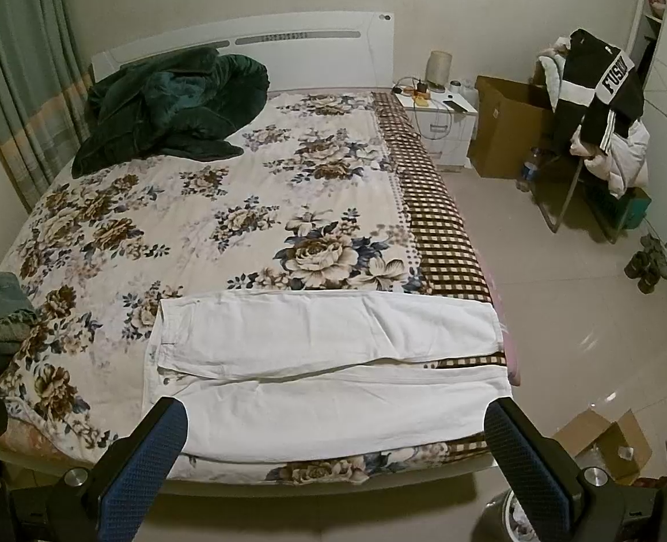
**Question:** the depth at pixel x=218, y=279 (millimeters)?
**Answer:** 900mm

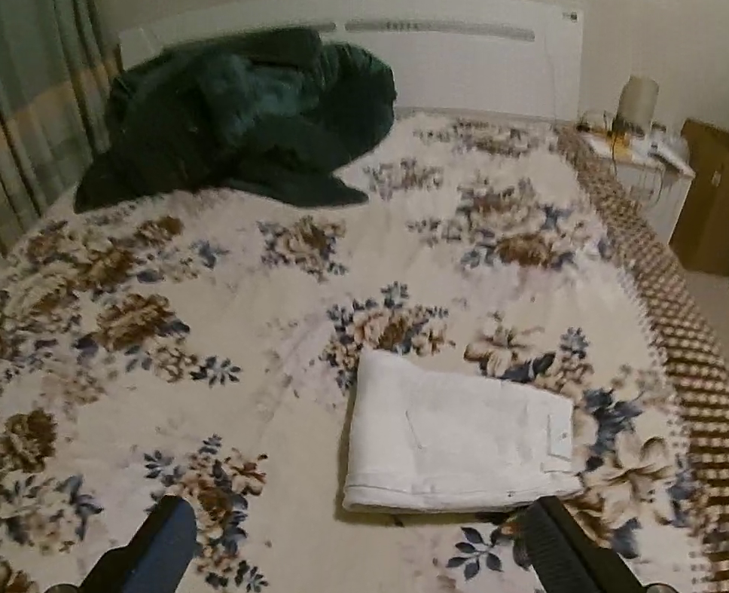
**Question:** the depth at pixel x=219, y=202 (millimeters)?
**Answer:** 1059mm

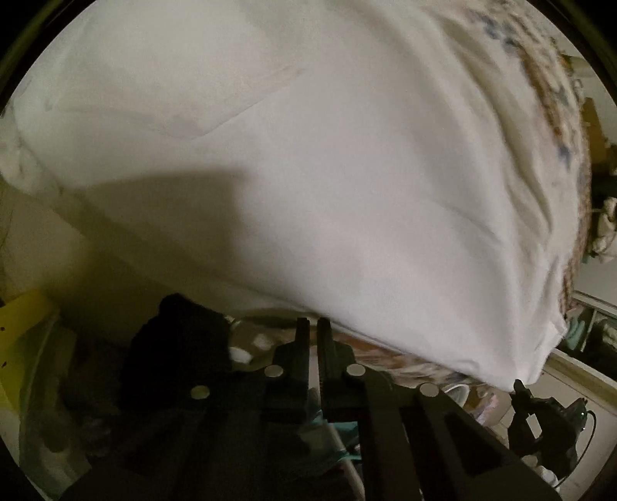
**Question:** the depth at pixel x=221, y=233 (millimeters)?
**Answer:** 98mm

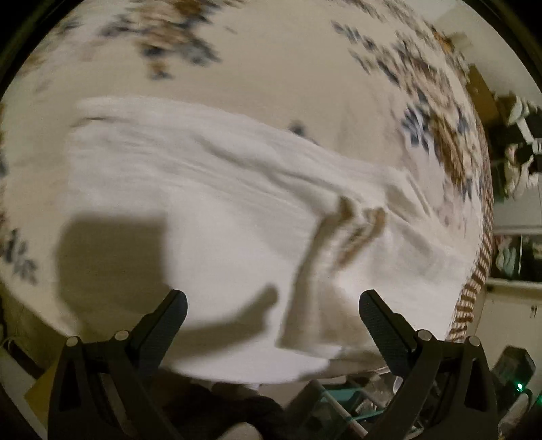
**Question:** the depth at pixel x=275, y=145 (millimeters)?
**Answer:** 150mm

